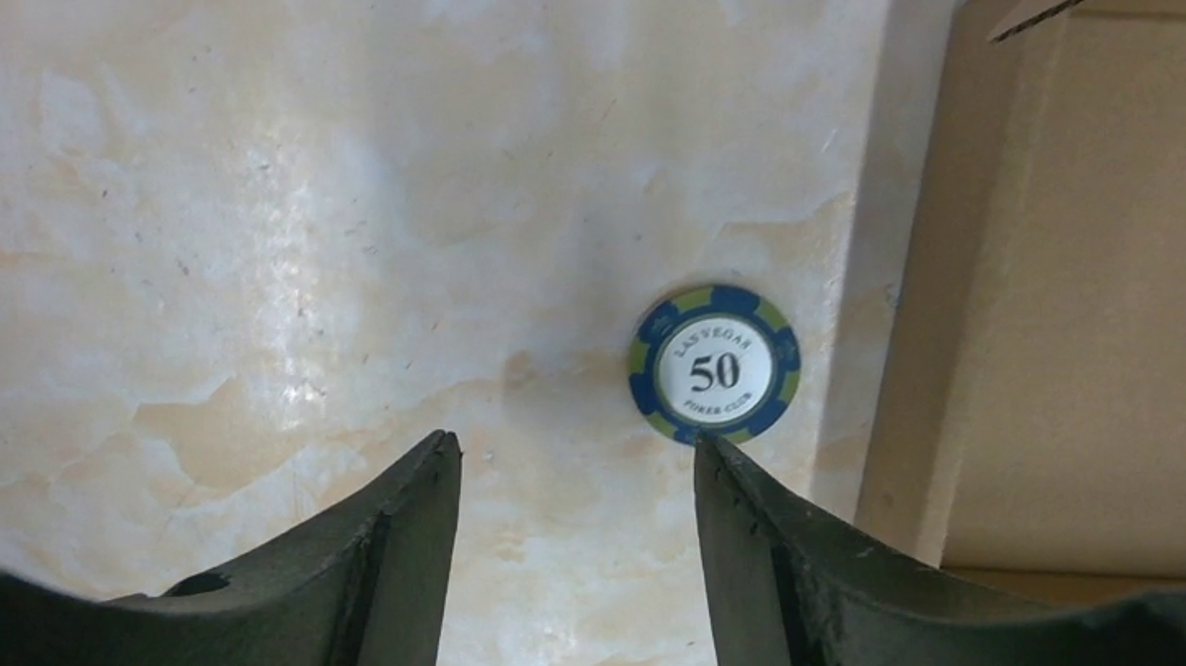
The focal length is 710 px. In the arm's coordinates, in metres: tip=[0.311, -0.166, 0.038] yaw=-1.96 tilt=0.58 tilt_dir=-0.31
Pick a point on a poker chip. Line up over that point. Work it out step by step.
Poker chip: pixel (716, 356)
Spot straight below the gripper: (580, 411)
Offset right in the image ≈ 0.032 m
Offset up in the image ≈ 0.015 m
Image right, in the arm's axes = (cos(yaw), sin(yaw)) = (cos(-1.96), sin(-1.96)) = (-0.379, -0.925)
Image up, in the arm's axes = (-sin(yaw), cos(yaw)) = (0.925, -0.379)
Move = offset right × image right + offset up × image up = 0.032 × (-0.379, -0.925) + 0.015 × (0.925, -0.379) = (0.002, -0.035) m
Goal = tip + move = (0.311, -0.166) + (0.002, -0.035) = (0.313, -0.201) m
Distance to move = √(0.002² + (-0.035)²) = 0.035 m
Lined up to begin with (within 0.02 m)? 0.035 ≥ 0.02, so no
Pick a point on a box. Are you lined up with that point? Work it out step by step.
Box: pixel (1065, 451)
Spot straight below the gripper: (580, 411)
Offset right in the image ≈ 0.118 m
Offset up in the image ≈ -0.008 m
Image right, in the arm's axes = (cos(yaw), sin(yaw)) = (cos(-1.96), sin(-1.96)) = (-0.379, -0.925)
Image up, in the arm's axes = (-sin(yaw), cos(yaw)) = (0.925, -0.379)
Move = offset right × image right + offset up × image up = 0.118 × (-0.379, -0.925) + (-0.008) × (0.925, -0.379) = (-0.052, -0.106) m
Goal = tip + move = (0.311, -0.166) + (-0.052, -0.106) = (0.259, -0.272) m
Distance to move = √((-0.052)² + (-0.106)²) = 0.118 m
Lined up (within 0.02 m)? 0.118 ≥ 0.02, so no
